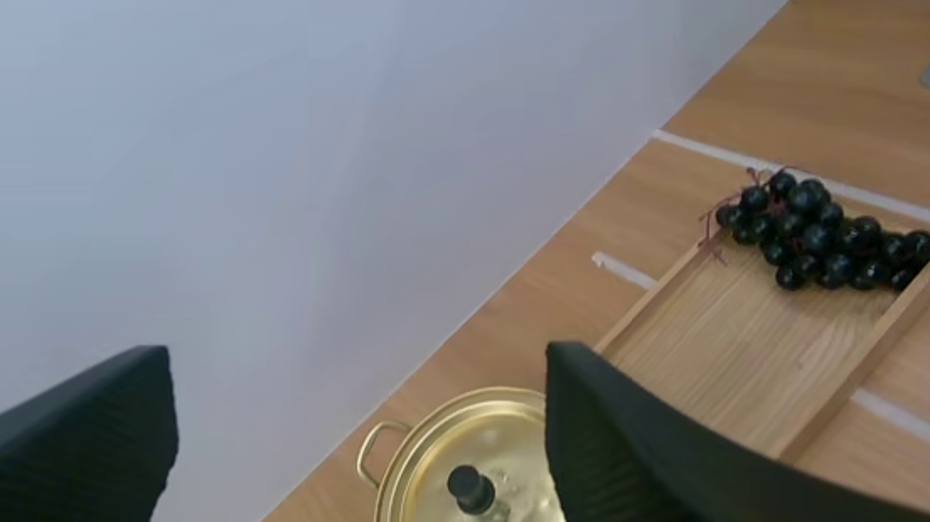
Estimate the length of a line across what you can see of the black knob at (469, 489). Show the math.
Real size ≈ 3.5 cm
Endpoints: (451, 471), (488, 508)
Size in the image = √((488 - 451)² + (508 - 471)²) = 52 px
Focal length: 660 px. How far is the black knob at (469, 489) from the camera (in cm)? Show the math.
Depth = focal length · real size / size in the image = 660 · 3.5 / 52 = 44.4 cm
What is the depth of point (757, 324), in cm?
51.1
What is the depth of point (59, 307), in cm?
45.3
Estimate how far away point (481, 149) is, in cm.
60.7
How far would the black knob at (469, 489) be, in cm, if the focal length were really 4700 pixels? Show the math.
Depth = focal length · real size / size in the image = 4700 · 3.5 / 52 = 316.3 cm
